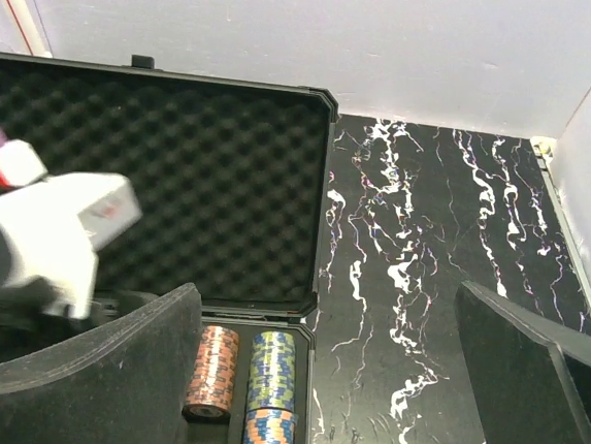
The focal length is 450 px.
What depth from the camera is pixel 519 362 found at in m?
0.094

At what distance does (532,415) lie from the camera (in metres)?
0.087

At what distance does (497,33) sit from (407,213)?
27.8 cm

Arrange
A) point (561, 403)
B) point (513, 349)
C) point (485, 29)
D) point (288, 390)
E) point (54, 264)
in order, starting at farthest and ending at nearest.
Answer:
point (485, 29)
point (288, 390)
point (54, 264)
point (513, 349)
point (561, 403)

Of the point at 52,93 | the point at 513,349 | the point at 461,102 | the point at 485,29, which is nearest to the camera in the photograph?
the point at 513,349

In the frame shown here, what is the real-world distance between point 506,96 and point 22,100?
62.1cm

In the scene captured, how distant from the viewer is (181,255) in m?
0.431

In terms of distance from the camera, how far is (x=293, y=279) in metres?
0.435

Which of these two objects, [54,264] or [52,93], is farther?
[52,93]

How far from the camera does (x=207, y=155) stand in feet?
1.371

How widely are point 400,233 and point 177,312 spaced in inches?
18.28

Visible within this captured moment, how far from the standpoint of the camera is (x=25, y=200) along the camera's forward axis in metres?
0.218

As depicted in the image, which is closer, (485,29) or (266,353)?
(266,353)

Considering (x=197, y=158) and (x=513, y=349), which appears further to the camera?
(x=197, y=158)

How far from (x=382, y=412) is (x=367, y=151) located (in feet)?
1.216

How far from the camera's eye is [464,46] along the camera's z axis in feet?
2.012

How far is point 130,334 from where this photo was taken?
0.330 feet

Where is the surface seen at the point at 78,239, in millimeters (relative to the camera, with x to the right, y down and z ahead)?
(-103, 8, 222)

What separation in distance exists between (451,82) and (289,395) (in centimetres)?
51.3

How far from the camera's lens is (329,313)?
0.486m

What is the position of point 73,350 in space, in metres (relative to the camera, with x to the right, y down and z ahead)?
(-0.044, 0.026, 0.092)

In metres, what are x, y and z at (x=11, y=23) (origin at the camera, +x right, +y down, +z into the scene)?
(-0.382, -0.268, 0.643)

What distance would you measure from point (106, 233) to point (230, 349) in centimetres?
18.0
